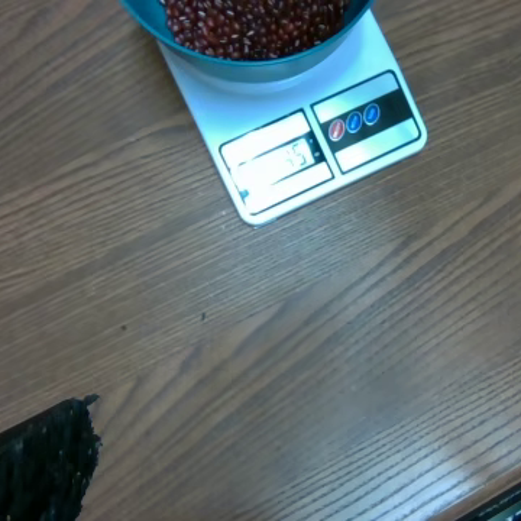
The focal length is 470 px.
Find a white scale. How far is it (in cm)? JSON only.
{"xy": [303, 132], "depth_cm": 34.0}
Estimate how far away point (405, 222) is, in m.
0.360
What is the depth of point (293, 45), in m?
0.305
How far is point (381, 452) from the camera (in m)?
0.347
